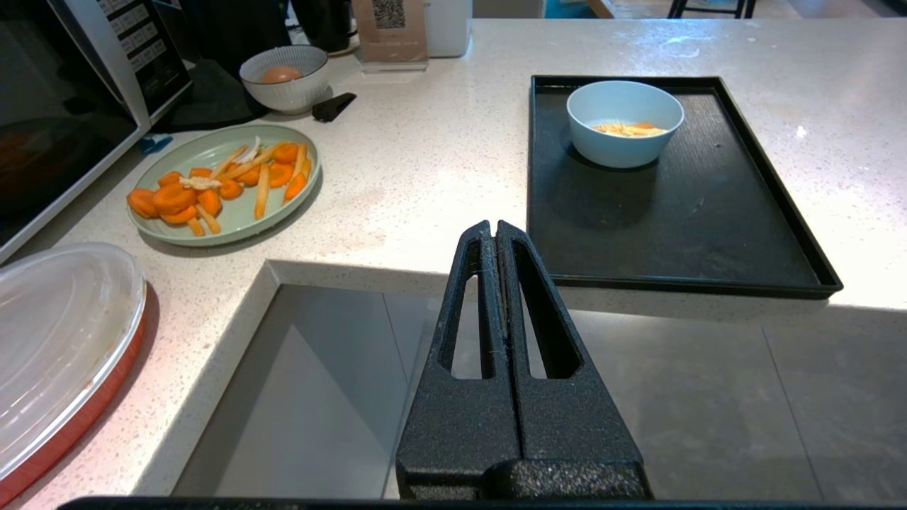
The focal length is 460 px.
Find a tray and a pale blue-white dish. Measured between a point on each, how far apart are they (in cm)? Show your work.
Tray: pixel (684, 224), depth ≈ 44.1 cm
Pale blue-white dish: pixel (615, 100), depth ≈ 53.4 cm
Difference in the image plane ≈ 15.7 cm
Depth difference = 53.4 − 44.1 = 9.3 cm
Total distance = √(difference in the image plane² + depth difference²) = √(15.7² + 9.3²) = 18.2 cm
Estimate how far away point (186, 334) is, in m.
0.39
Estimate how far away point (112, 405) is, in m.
0.35
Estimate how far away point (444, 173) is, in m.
0.52
